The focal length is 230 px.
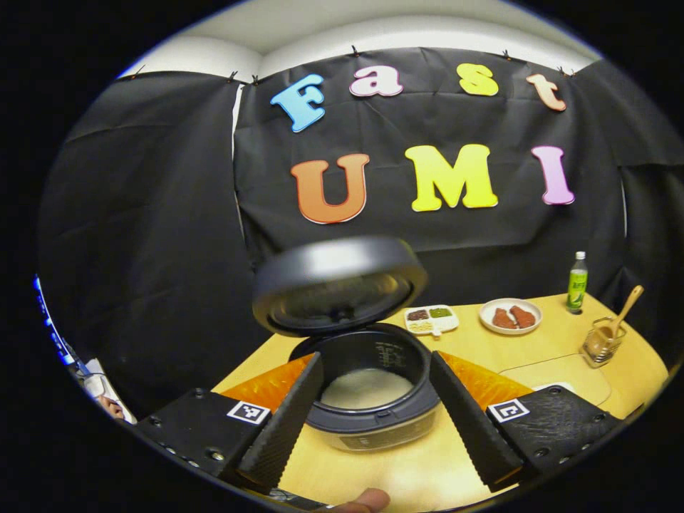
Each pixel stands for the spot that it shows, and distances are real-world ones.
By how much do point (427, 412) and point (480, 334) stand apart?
1.374ft

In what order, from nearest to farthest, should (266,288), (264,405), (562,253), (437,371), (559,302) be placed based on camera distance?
1. (264,405)
2. (437,371)
3. (266,288)
4. (559,302)
5. (562,253)

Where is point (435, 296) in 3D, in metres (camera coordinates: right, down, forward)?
(0.375, 0.187, 0.848)

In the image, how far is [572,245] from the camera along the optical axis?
1.908 feet

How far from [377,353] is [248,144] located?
41.70 inches

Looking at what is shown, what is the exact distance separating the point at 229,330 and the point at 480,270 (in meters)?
1.093

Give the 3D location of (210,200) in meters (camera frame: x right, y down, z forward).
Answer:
(-0.561, -0.259, 0.810)

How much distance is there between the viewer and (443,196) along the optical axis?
776mm

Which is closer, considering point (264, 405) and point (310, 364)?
point (264, 405)

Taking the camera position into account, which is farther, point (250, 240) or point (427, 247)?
point (250, 240)

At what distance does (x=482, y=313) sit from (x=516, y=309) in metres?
0.121

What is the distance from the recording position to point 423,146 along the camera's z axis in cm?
75.0

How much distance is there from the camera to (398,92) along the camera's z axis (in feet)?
2.251

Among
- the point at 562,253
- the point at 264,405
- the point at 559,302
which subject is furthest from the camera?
the point at 562,253

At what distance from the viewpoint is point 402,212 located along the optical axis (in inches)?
32.69

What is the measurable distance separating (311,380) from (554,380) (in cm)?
48.7

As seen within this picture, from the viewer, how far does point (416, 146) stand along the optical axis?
0.758 meters

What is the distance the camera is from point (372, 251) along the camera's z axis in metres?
0.216

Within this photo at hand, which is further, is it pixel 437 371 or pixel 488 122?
pixel 488 122

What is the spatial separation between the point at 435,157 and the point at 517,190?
1.199 ft

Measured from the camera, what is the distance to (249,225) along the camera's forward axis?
94.5 centimetres

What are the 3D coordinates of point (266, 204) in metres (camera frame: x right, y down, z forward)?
(-0.331, -0.250, 0.913)

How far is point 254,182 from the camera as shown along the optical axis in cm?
90.2
